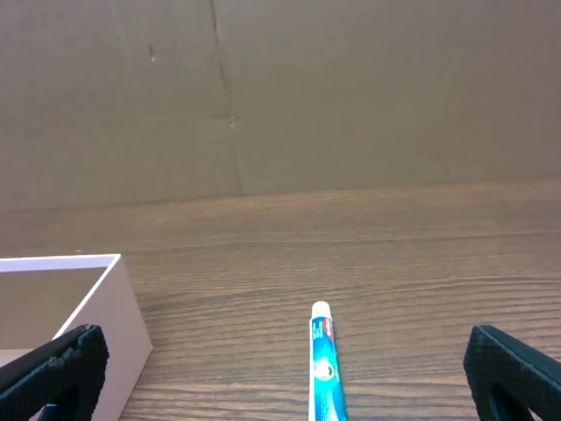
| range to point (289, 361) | 12.7 inches |
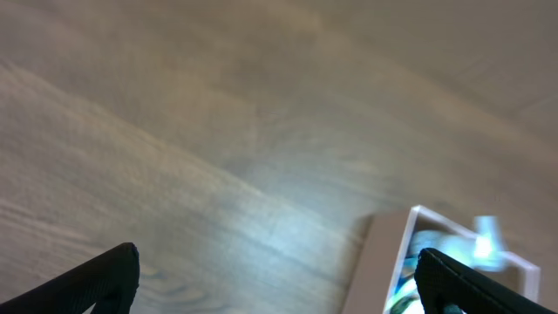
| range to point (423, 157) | 20.0 inches |
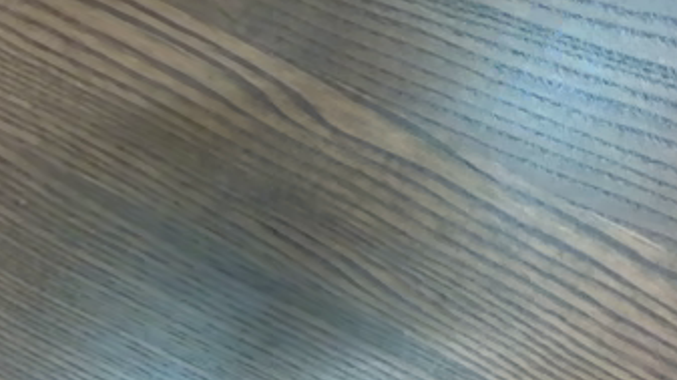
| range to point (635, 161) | 9.0 inches |
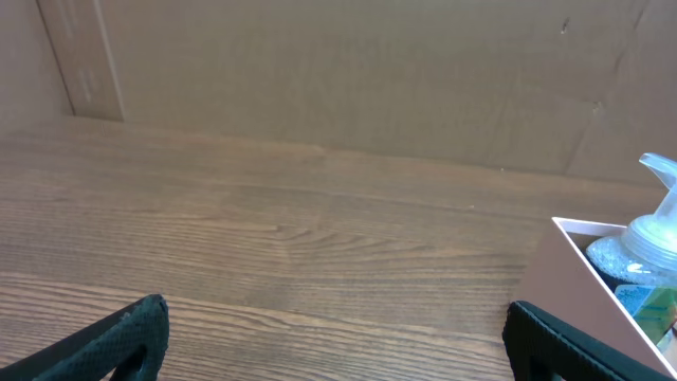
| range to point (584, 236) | 11.2 inches |
